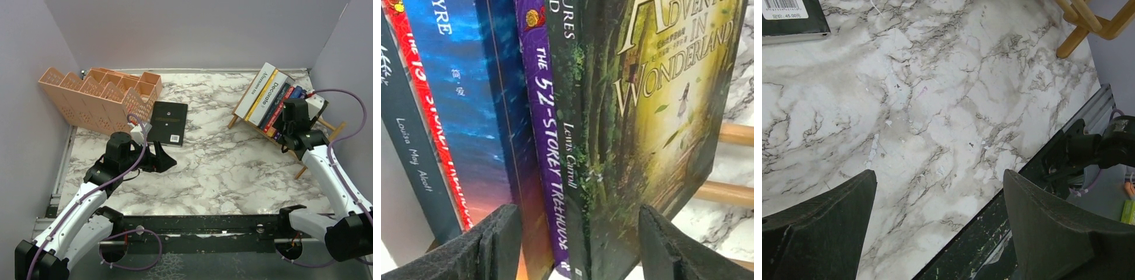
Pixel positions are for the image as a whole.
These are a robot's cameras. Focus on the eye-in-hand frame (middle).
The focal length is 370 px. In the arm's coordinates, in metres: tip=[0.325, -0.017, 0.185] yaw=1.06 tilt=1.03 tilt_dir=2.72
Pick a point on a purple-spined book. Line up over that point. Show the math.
Purple-spined book: pixel (540, 88)
Going straight down, the gripper lands at: (578, 213)
Error right in the picture ≈ -0.007 m
Error up in the picture ≈ 0.042 m
Picture right, in the arm's axes = (cos(yaw), sin(yaw)) = (cos(1.06), sin(1.06)) = (0.489, 0.872)
Picture up, in the arm's axes = (-sin(yaw), cos(yaw)) = (-0.872, 0.489)
Move = error right * picture right + error up * picture up = -0.007 * (0.489, 0.872) + 0.042 * (-0.872, 0.489) = (-0.040, 0.014) m
Target = tip + move = (0.325, -0.017) + (-0.040, 0.014) = (0.285, -0.003) m
Length of the move = sqrt((-0.040)^2 + 0.014^2) = 0.042 m
Already lined up (within 0.02 m)? 0.042 >= 0.02, so no
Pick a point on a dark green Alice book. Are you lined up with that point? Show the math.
Dark green Alice book: pixel (654, 88)
Going straight down, the gripper lands at: (578, 213)
Error right in the picture ≈ 0.032 m
Error up in the picture ≈ 0.049 m
Picture right, in the arm's axes = (cos(yaw), sin(yaw)) = (cos(1.06), sin(1.06)) = (0.489, 0.872)
Picture up, in the arm's axes = (-sin(yaw), cos(yaw)) = (-0.872, 0.489)
Move = error right * picture right + error up * picture up = 0.032 * (0.489, 0.872) + 0.049 * (-0.872, 0.489) = (-0.027, 0.052) m
Target = tip + move = (0.325, -0.017) + (-0.027, 0.052) = (0.298, 0.035) m
Length of the move = sqrt((-0.027)^2 + 0.052^2) = 0.059 m
Lined up (within 0.02 m)? 0.059 >= 0.02, so no
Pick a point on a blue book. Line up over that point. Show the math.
Blue book: pixel (458, 63)
Going straight down, the gripper lands at: (578, 213)
Error right in the picture ≈ -0.029 m
Error up in the picture ≈ 0.046 m
Picture right, in the arm's axes = (cos(yaw), sin(yaw)) = (cos(1.06), sin(1.06)) = (0.489, 0.872)
Picture up, in the arm's axes = (-sin(yaw), cos(yaw)) = (-0.872, 0.489)
Move = error right * picture right + error up * picture up = -0.029 * (0.489, 0.872) + 0.046 * (-0.872, 0.489) = (-0.054, -0.003) m
Target = tip + move = (0.325, -0.017) + (-0.054, -0.003) = (0.271, -0.020) m
Length of the move = sqrt((-0.054)^2 + (-0.003)^2) = 0.054 m
Already lined up (within 0.02 m)? 0.054 >= 0.02, so no
